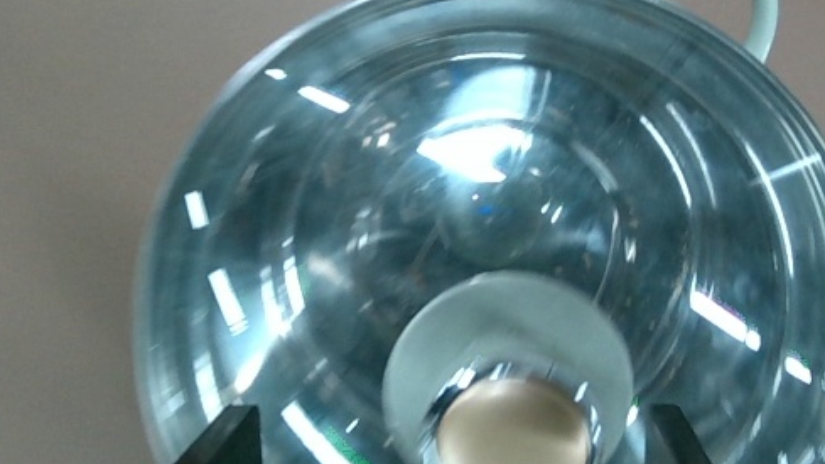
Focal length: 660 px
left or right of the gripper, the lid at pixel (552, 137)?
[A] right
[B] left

A

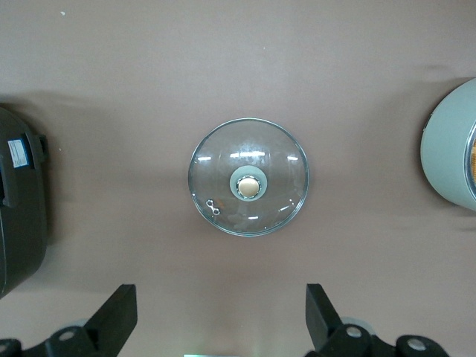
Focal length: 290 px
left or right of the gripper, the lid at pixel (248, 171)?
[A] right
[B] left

A

